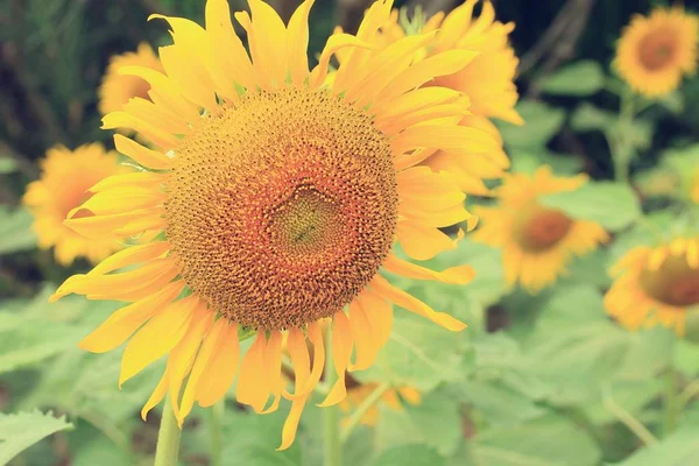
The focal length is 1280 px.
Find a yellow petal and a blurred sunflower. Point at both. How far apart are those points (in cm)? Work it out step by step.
Yellow petal: pixel (129, 319), depth: about 84.2 cm
Blurred sunflower: pixel (535, 228), depth: about 169.6 cm
Offset across the image: about 39.5 cm
Depth offset = 169.6 - 84.2 = 85.4 cm
Straight-line distance = sqrt(offset across the image^2 + depth offset^2) = sqrt(39.5^2 + 85.4^2) = 94.1 cm
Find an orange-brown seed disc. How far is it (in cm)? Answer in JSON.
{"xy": [282, 206], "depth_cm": 84.3}
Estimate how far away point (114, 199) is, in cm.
82.7
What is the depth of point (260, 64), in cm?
83.6
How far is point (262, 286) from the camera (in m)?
0.840
